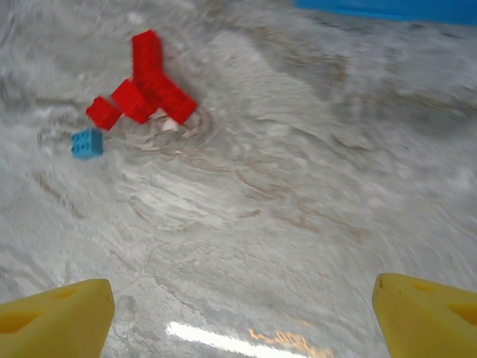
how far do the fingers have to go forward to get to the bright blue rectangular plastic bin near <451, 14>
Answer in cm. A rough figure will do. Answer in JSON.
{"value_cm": 21}

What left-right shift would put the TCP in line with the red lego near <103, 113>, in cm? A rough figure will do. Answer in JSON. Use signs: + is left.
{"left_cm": 17}

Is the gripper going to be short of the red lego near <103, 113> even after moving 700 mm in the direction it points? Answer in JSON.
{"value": false}

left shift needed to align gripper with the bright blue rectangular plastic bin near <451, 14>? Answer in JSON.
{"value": false}

